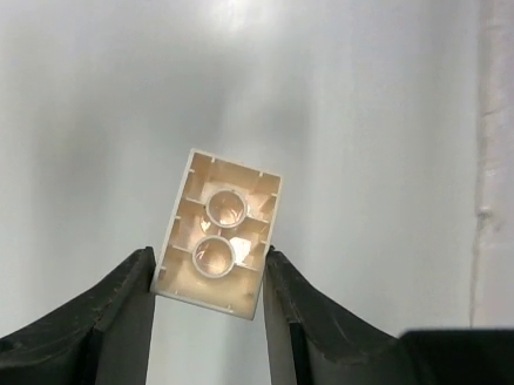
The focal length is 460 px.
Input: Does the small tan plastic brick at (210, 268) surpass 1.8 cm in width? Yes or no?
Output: yes
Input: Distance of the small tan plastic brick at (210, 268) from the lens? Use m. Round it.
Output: 0.14 m
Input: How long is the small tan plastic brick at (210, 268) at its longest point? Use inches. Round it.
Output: 2 in
